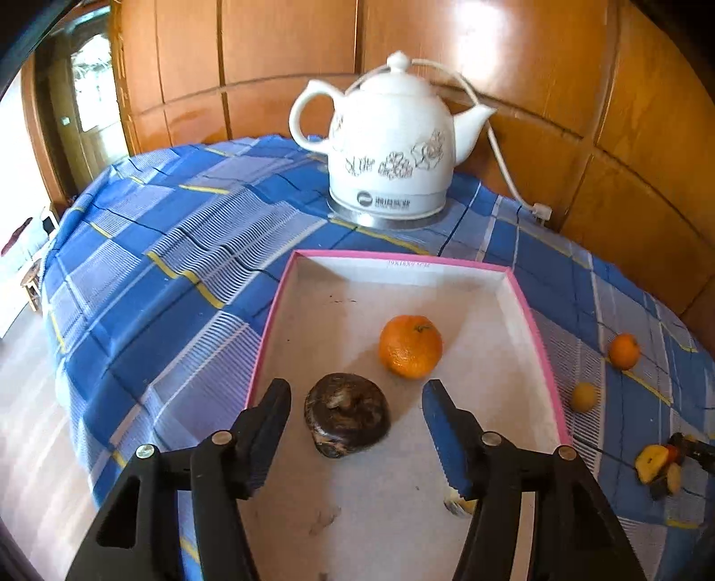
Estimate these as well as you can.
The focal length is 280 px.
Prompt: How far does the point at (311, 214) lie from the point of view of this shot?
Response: around 0.308 metres

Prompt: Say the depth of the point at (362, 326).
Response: around 0.205 metres

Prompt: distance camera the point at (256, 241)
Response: around 0.270 metres

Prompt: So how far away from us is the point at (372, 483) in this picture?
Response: around 0.135 metres

